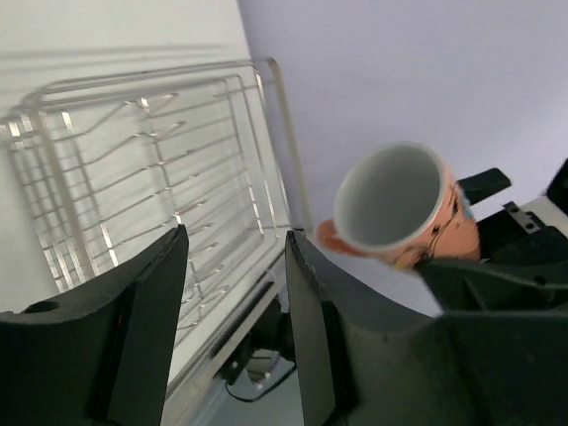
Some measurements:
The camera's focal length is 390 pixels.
is the terracotta mug at [403, 213] thinner than 0.04 meters across
A. No B. Yes
A.
Looking at this photo, what's the depth of the terracotta mug at [403, 213]?
A. 0.409 meters B. 0.616 meters C. 0.271 meters
C.
